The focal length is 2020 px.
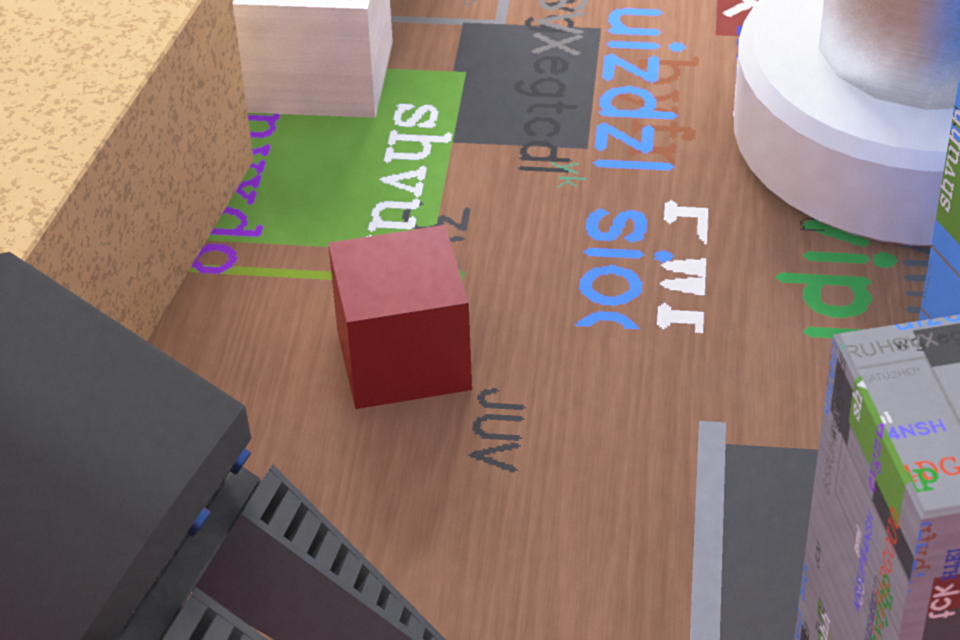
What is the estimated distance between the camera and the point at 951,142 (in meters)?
0.489

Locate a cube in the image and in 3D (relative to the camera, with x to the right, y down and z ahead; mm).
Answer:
(401, 316), at (-20, -1, 524)

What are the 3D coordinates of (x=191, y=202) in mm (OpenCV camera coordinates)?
(-82, -34, 578)

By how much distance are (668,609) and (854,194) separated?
5.86 inches

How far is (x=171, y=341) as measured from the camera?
1.852 feet

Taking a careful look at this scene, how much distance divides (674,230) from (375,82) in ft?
0.359

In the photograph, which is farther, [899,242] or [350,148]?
[350,148]

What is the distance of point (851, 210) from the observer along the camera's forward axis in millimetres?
579

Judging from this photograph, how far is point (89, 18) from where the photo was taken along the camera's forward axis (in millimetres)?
553

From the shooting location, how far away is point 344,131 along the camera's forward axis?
632mm

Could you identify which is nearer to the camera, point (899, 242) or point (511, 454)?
point (511, 454)

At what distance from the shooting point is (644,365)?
55.2 cm

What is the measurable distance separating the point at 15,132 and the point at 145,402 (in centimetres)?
19.7

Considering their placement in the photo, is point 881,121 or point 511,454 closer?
point 511,454

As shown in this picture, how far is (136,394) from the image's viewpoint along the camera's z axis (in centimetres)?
34.1

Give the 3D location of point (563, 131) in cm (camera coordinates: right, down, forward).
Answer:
(2.6, -5.9, 62.9)

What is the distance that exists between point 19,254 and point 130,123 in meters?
0.061

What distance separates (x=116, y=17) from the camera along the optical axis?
553 millimetres
